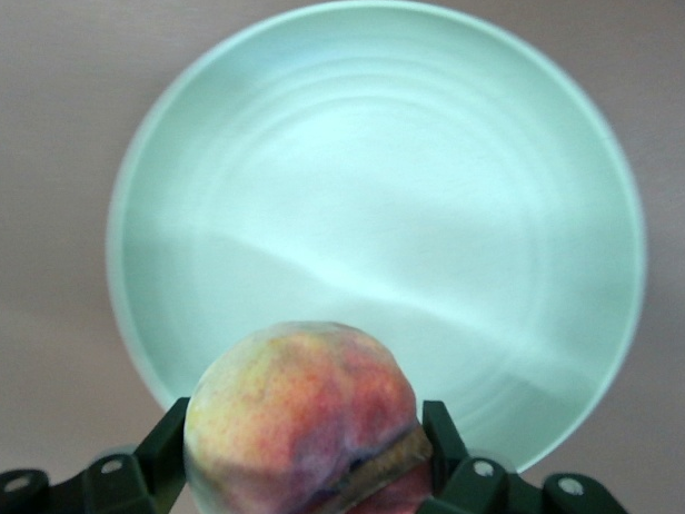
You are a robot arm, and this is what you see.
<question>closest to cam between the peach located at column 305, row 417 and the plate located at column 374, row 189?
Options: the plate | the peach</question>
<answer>the peach</answer>
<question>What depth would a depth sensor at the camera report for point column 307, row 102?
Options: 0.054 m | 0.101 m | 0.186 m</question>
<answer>0.186 m</answer>
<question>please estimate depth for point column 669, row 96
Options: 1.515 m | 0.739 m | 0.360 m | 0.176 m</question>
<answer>0.176 m</answer>
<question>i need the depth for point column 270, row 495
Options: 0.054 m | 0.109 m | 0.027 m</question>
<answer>0.109 m</answer>
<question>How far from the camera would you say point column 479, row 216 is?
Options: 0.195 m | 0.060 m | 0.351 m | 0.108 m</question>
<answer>0.195 m</answer>
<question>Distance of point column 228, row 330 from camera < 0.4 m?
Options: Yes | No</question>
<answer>Yes</answer>
